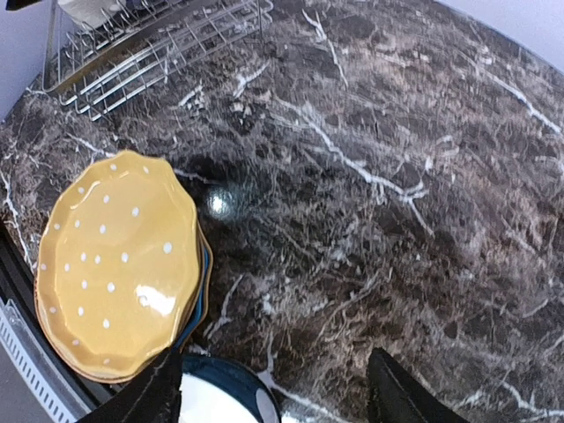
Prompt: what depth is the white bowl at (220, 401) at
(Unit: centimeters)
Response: 14.9cm.

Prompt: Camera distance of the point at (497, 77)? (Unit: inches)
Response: 12.2in.

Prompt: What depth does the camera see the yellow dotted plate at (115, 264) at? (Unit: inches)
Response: 9.2in.

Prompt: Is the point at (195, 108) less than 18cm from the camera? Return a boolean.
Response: False

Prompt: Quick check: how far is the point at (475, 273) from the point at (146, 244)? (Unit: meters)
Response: 0.303m.

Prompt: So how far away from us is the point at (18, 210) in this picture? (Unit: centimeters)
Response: 34.7cm.

